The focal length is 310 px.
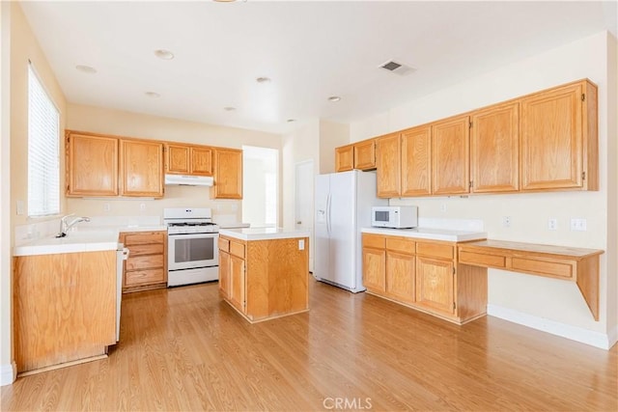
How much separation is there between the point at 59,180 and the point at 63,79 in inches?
47.8

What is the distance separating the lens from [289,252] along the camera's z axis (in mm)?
3414

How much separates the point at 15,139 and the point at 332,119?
4.02 metres

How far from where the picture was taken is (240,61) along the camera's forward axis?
125 inches

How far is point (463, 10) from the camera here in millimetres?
2361

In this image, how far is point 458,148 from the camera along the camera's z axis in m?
3.46

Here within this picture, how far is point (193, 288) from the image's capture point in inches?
180

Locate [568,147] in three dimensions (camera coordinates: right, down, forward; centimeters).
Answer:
(219, -50, 264)

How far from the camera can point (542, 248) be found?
277 centimetres

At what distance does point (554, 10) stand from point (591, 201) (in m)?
1.59

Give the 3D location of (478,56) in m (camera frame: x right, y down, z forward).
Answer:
(1.67, -1.48, 3.09)

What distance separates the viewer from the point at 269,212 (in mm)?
8539

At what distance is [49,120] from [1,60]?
1.60 m

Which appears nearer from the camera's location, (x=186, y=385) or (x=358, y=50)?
(x=186, y=385)

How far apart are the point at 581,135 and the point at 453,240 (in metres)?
1.36

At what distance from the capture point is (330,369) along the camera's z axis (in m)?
2.33

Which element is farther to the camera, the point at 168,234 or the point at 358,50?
the point at 168,234

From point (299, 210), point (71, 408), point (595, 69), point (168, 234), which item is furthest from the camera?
point (299, 210)

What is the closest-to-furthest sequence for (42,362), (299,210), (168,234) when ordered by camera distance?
1. (42,362)
2. (168,234)
3. (299,210)

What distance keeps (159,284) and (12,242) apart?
8.36 feet

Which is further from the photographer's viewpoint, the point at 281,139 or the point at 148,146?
the point at 281,139

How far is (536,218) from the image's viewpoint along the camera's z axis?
120 inches

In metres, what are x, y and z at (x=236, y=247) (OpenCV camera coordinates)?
(-0.81, 0.46, 3.46)
